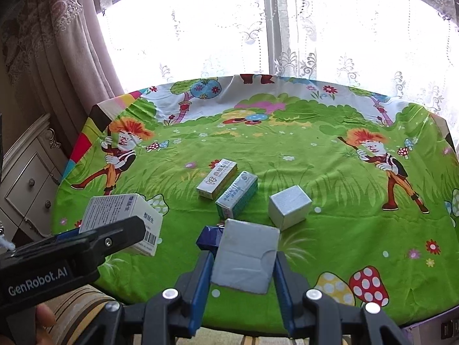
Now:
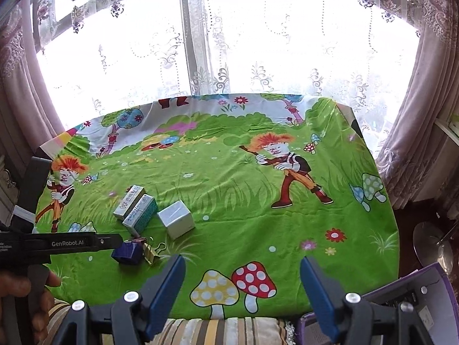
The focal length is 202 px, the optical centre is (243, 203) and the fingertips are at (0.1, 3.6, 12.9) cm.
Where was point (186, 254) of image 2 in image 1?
[297, 251]
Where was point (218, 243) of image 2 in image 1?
[333, 242]
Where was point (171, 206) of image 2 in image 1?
[286, 191]
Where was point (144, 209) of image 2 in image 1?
[246, 189]
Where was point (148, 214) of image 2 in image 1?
[248, 196]
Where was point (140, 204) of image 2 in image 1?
[240, 183]
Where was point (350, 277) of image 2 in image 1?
[442, 291]
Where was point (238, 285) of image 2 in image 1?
[354, 292]
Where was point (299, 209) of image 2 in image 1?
[403, 215]
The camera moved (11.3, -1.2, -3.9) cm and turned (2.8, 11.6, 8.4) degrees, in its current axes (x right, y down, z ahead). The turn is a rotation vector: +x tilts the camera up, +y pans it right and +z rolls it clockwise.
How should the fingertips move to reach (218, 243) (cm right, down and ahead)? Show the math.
Match in image 1: (333, 242)
Lens distortion: too large to triangulate
Estimated depth ≈ 29.9 cm
Right of the camera ≈ -3.8 cm
Down from the camera ≈ 6.1 cm
From the fingertips = (right, down, depth) - fingertips = (-3.8, 6.1, 29.9) - (0.1, 3.6, 12.9) = (-3.9, 2.5, 17.0) cm
Would the fingertips close on that exact spot? no
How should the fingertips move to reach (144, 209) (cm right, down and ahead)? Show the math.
Match in image 1: (246, 189)
Lens distortion: too large to triangulate
Estimated depth ≈ 30.9 cm
Right of the camera ≈ -16.6 cm
Down from the camera ≈ 1.1 cm
From the fingertips = (right, down, depth) - fingertips = (-16.6, 1.1, 30.9) - (0.1, 3.6, 12.9) = (-16.7, -2.5, 18.0) cm
Would the fingertips close on that exact spot? no
